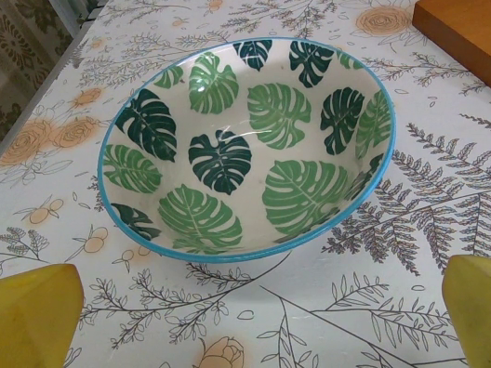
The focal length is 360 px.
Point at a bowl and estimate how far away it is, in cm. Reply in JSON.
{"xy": [242, 145], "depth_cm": 20.3}
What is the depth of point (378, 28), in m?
0.269
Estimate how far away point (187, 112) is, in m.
0.193
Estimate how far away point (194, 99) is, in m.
0.194
